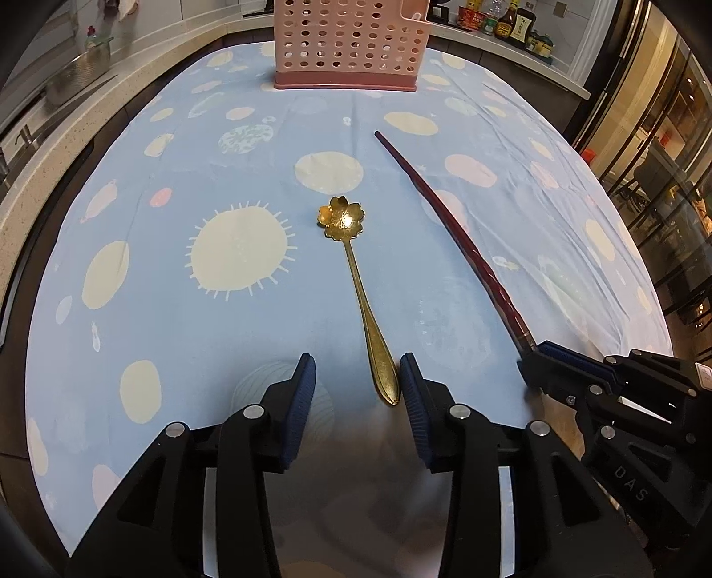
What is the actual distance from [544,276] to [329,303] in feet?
0.492

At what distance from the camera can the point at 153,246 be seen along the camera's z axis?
14.1 cm

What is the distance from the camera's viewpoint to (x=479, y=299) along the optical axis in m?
0.148

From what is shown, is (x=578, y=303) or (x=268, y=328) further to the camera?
(x=578, y=303)

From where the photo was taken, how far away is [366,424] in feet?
0.368

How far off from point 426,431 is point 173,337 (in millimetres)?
128

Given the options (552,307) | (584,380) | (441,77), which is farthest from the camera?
(441,77)

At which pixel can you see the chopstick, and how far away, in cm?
(453, 226), 17.0 cm

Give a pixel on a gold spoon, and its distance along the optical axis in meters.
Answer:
[356,275], 0.147 meters

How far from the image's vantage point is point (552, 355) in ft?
0.388

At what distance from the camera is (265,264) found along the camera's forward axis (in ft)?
0.473

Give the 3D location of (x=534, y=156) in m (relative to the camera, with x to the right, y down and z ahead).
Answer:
(0.207, -0.154, 0.244)

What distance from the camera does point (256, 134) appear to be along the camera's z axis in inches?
7.88

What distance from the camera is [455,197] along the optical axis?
185 mm

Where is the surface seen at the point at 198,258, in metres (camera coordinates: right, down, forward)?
(-0.093, -0.017, 0.141)

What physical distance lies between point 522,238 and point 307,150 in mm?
179

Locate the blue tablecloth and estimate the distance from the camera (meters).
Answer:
[178, 311], 0.126 meters

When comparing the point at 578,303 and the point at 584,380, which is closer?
the point at 584,380

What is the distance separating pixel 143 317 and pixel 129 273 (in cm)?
3.8

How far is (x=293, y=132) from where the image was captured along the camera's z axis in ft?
0.670
